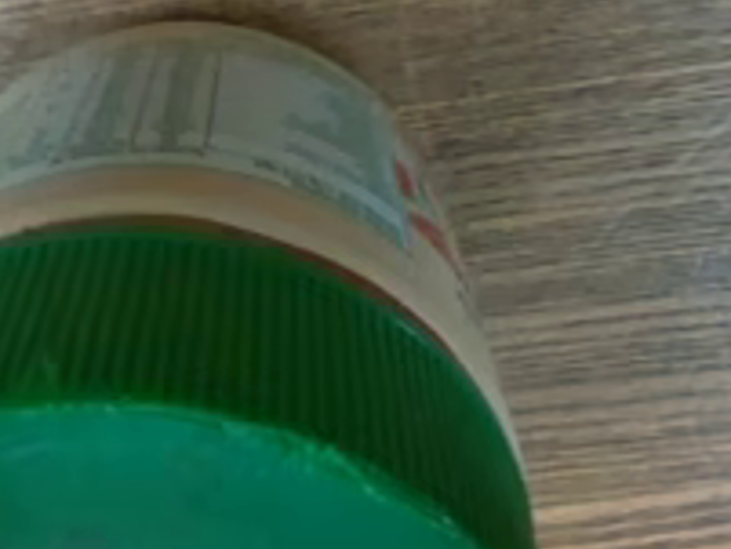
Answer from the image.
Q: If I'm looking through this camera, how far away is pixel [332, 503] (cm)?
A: 7.7 centimeters
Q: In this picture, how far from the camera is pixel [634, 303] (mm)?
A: 169 millimeters
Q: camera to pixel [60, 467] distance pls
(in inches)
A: 2.9 inches
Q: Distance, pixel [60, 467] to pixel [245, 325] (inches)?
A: 0.6 inches
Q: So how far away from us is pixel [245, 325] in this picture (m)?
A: 0.082 meters
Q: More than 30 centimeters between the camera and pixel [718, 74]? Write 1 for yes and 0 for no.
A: 0
